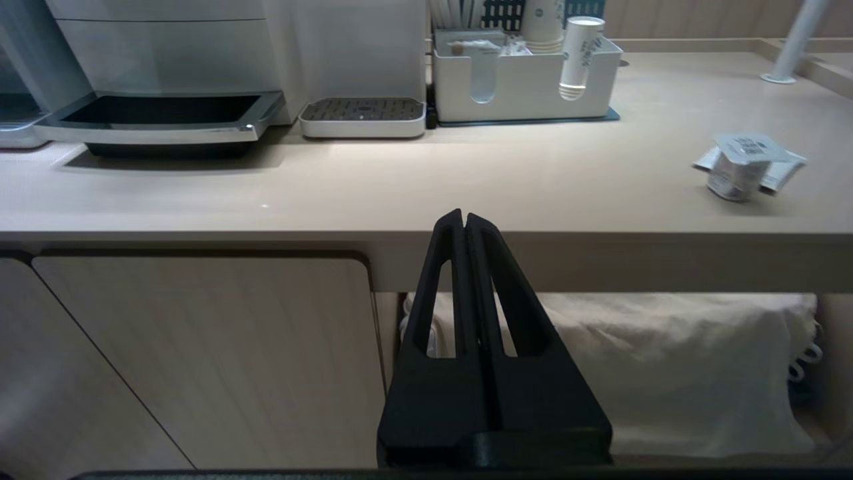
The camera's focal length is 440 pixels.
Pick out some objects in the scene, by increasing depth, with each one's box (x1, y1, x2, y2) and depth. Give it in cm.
white paper cup: [560, 17, 605, 87], 62.9 cm
white coffee machine: [37, 0, 307, 157], 63.3 cm
white cloth: [430, 293, 816, 457], 77.6 cm
white metal pole: [760, 0, 830, 84], 80.8 cm

